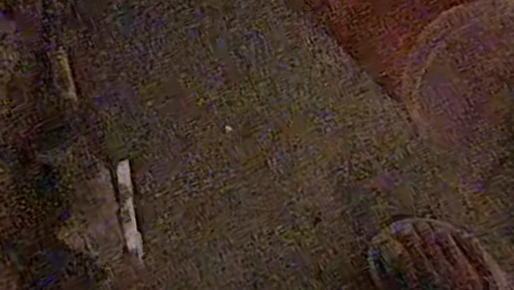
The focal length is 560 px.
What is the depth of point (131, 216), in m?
0.588
